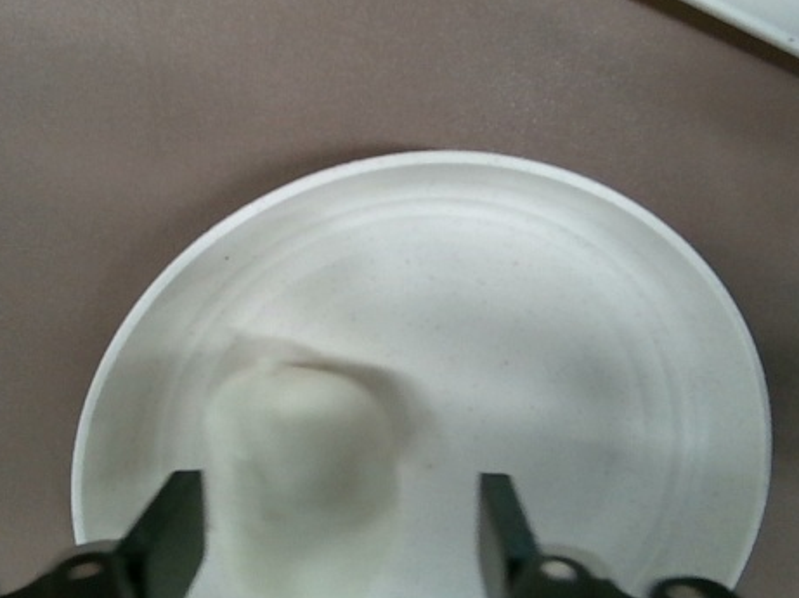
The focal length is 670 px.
the round plate seen at (552, 340) left/right of gripper: right
up/down move to align with the round plate seen at (552, 340) (tool frame): up 4.0 cm
fingertips to the round plate seen at (552, 340) along approach axis: 3.7 cm
